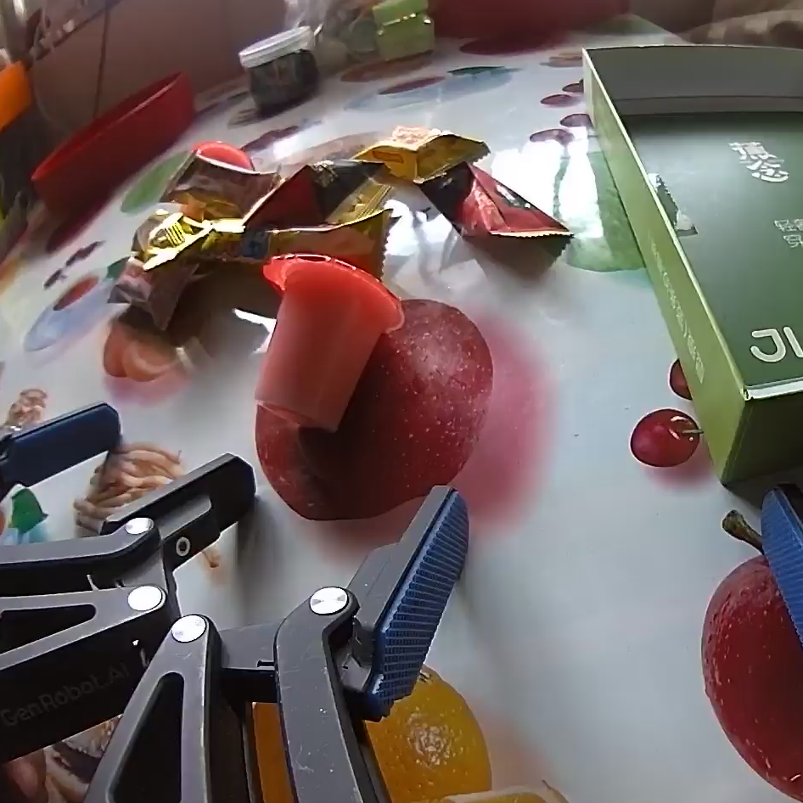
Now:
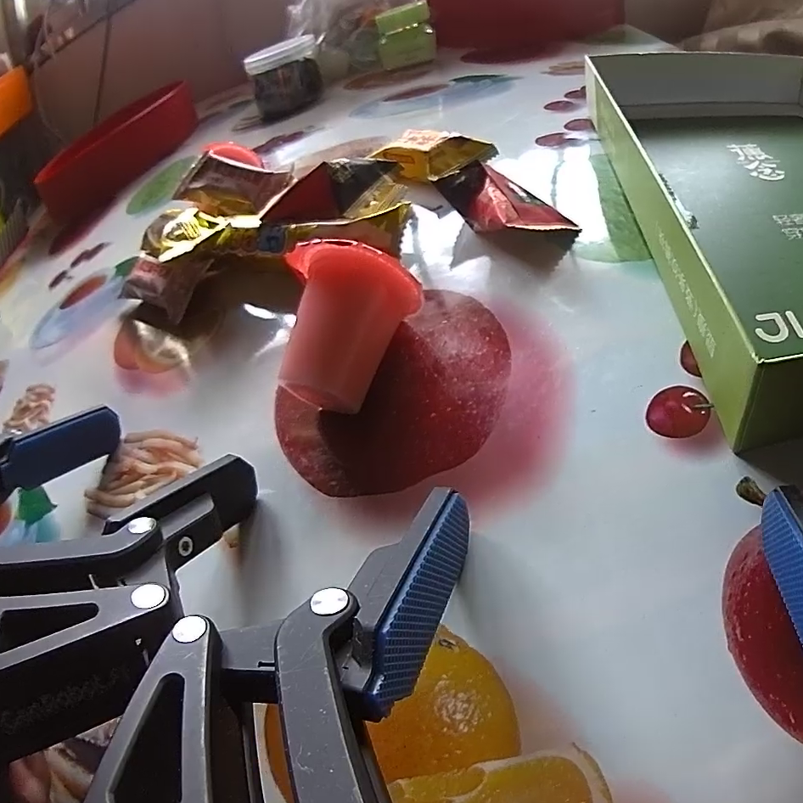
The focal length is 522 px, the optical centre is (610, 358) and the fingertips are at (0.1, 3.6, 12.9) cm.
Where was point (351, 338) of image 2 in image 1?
[327, 356]
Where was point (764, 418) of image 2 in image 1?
[753, 450]
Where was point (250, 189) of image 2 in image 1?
[236, 191]
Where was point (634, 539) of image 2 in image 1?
[615, 574]
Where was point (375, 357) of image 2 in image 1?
[353, 374]
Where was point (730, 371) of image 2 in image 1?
[719, 398]
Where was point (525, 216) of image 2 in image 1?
[512, 222]
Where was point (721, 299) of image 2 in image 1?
[709, 323]
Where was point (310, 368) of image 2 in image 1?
[286, 387]
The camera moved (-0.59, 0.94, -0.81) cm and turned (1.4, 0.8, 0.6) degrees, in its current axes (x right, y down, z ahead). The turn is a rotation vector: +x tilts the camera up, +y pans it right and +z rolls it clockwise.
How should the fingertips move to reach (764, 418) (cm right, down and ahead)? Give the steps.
Match in image 1: (753, 450)
Lens distortion: small
With the camera's turn undone = (753, 450) rotated by (-1.4, -0.8, -0.6) degrees = (747, 461)
Shift in y = 461 - 418 = 43 px
Pixels from centre = 461 - 358 = 103 px
Depth = (focal length * move down - pixels from centre * move ahead) / shift = (522 * 0.94 - 103 * (-0.81)) / 43 = (490.68 - (-83.43)) / 43 = 574.11 / 43 = 13.4 cm
Right of the camera ≈ 4.1 cm
Down from the camera ≈ 1.6 cm
From the fingertips = (right, down, depth) - fingertips = (4.1, 1.6, 13.4) - (0.1, 3.6, 12.9) = (4.0, -2.0, 0.5) cm
Would the fingertips close on that exact spot? no
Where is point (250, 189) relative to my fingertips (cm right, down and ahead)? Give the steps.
Match in image 1: (236, 191)
Lens distortion: too large to triangulate
Estimated depth ≈ 19.7 cm
Right of the camera ≈ -17.2 cm
Down from the camera ≈ -8.1 cm
From the fingertips = (right, down, depth) - fingertips = (-17.2, -8.1, 19.7) - (0.1, 3.6, 12.9) = (-17.3, -11.7, 6.8) cm
Would the fingertips close on that exact spot? no
